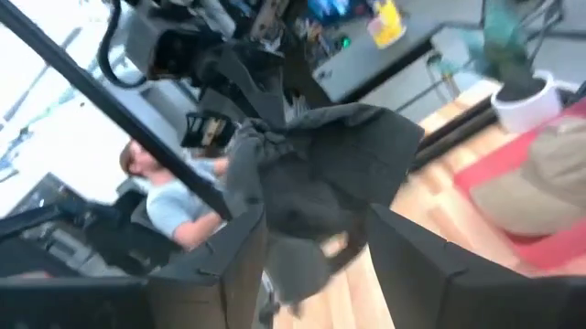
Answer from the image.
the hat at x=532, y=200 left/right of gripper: right
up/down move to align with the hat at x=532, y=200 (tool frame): 5 inches down
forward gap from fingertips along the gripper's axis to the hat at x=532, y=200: 11 inches
